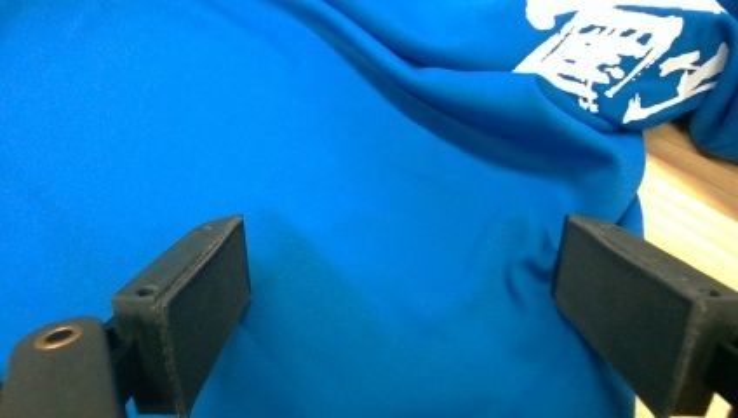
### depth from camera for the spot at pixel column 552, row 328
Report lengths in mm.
The depth is 87 millimetres.

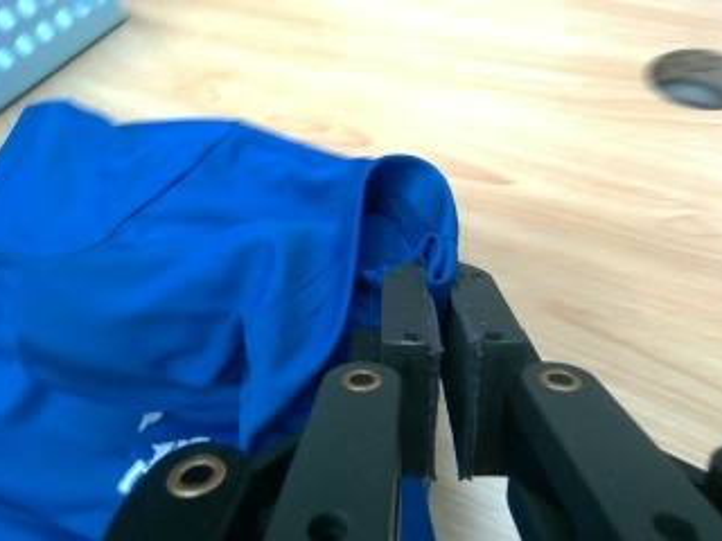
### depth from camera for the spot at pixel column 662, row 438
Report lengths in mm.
The depth is 144 millimetres.

